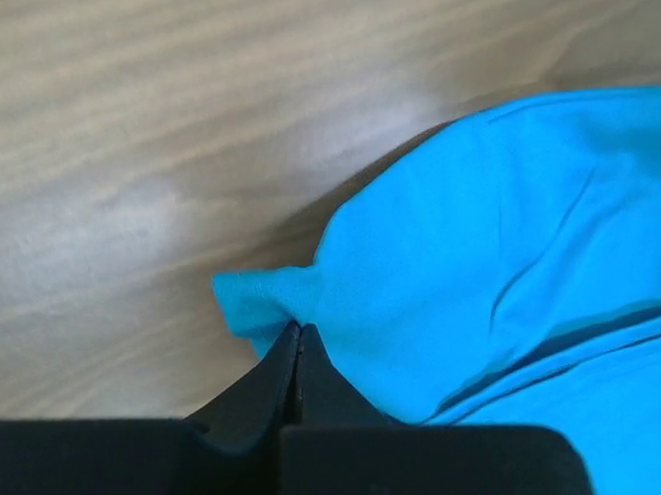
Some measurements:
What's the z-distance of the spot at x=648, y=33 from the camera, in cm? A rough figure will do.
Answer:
23 cm.
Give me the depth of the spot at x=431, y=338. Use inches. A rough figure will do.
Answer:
8 in.
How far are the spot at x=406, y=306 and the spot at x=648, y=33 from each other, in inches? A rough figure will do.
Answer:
7 in.
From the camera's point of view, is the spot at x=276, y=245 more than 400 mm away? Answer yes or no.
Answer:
No.
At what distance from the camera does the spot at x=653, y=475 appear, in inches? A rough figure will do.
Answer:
9 in.
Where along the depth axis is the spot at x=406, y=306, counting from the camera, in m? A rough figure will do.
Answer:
0.20 m.
